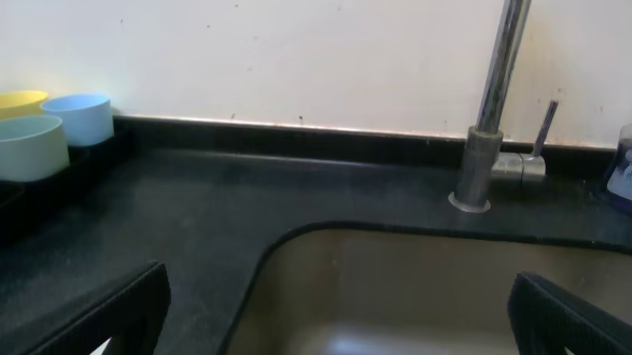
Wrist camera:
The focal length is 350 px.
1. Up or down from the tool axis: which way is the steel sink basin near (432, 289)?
It's down.
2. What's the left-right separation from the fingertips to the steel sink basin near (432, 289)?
Best guess: 8.9 centimetres right.
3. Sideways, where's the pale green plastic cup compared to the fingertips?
I'd say 33.5 centimetres left.
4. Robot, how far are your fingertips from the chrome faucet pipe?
Approximately 32.0 centimetres.
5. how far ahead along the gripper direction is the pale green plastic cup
25.7 centimetres in the pointing direction.
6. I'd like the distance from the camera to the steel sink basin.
Depth: 36.5 centimetres.
